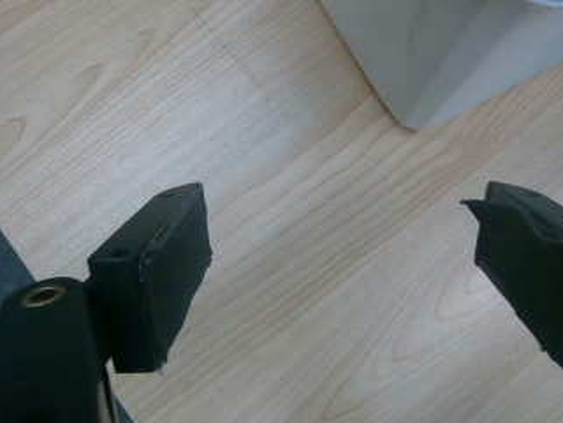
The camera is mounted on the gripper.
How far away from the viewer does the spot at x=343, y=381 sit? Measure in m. around 0.187 m
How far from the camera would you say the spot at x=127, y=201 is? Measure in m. around 0.208 m
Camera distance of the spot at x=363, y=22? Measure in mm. around 181 mm
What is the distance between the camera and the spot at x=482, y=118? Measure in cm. around 20.8 cm
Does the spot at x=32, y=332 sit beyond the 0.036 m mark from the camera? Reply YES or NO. YES
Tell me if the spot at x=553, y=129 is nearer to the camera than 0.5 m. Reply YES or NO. YES
